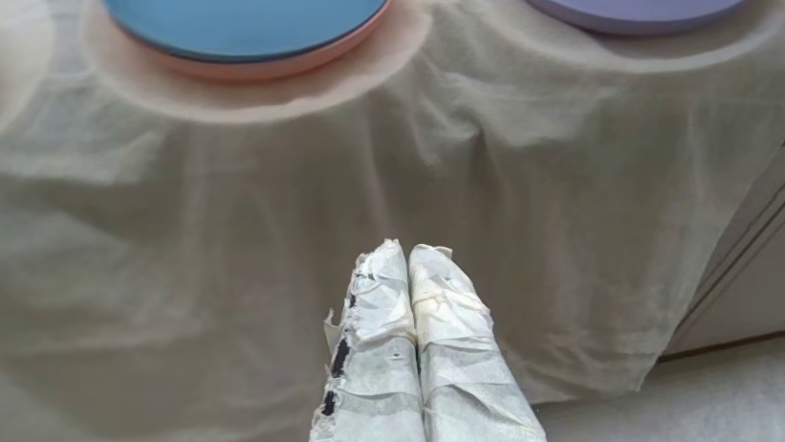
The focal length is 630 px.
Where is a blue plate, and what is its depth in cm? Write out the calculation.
Pixel: (220, 6)
Edge pixels: (107, 7), (381, 7)
Size in pixels = 381 - 107 = 274 px
True size ≈ 17.0 cm
Depth = focal length × true size / size in pixels = 630 × 17.0 / 274 = 39.1 cm
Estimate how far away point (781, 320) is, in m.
0.748
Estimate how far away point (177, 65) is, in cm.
37.0
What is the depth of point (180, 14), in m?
0.406
